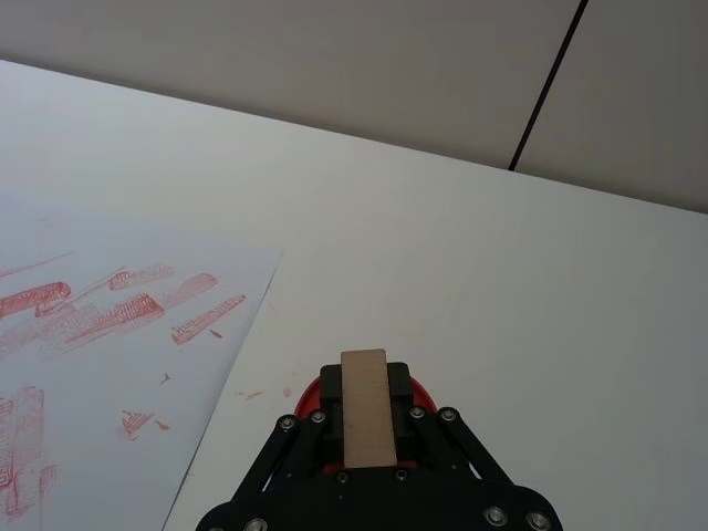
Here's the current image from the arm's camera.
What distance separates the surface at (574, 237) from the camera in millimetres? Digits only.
292

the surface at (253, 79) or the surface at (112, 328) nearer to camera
surface at (112, 328)

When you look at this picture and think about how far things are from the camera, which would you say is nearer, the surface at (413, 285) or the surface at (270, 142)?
surface at (413, 285)

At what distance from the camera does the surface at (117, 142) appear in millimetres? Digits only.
311

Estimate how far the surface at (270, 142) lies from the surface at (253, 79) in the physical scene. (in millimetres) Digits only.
56

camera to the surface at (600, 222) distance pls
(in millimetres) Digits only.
302

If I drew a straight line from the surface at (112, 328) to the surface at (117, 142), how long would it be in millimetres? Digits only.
161

